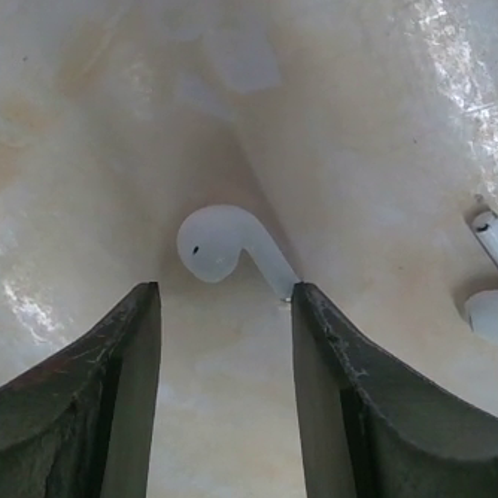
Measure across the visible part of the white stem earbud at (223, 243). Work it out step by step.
Actual size ≈ 2.6 cm
Endpoints: (178, 233), (285, 259)
Size in the image = √((285 - 178)² + (259 - 233)²) = 110 px
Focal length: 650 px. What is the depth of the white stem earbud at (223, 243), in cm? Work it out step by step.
Distance = focal length · actual size / size in the image = 650 · 2.6 / 110 = 15.4 cm
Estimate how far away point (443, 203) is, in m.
0.145
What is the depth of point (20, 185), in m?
0.148
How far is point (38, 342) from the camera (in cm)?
16.3
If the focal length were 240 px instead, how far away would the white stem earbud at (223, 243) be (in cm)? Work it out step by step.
Distance = focal length · actual size / size in the image = 240 · 2.6 / 110 = 5.7 cm
